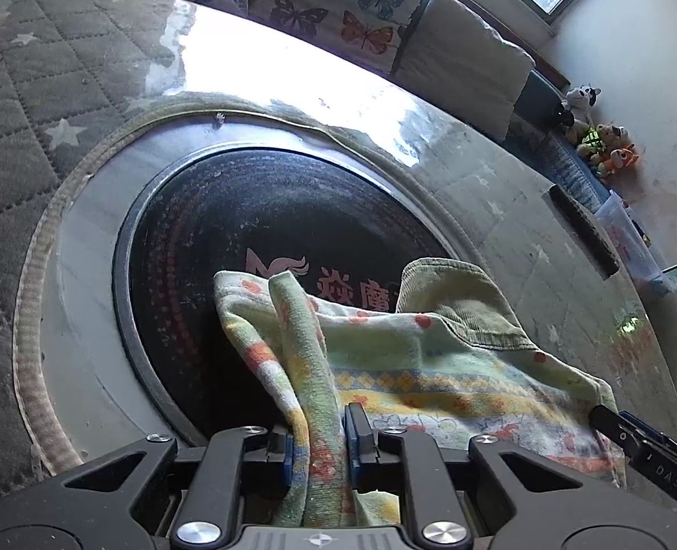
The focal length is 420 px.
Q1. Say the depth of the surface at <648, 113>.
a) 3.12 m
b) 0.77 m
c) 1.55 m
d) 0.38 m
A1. c

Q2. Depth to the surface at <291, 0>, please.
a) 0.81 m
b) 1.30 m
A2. b

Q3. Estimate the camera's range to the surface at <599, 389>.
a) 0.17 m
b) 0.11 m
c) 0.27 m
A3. c

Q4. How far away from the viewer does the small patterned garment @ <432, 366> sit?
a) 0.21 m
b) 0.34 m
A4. a

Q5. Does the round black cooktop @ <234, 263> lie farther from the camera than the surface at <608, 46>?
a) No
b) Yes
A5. a

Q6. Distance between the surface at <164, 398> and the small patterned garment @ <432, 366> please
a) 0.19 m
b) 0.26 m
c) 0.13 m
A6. c

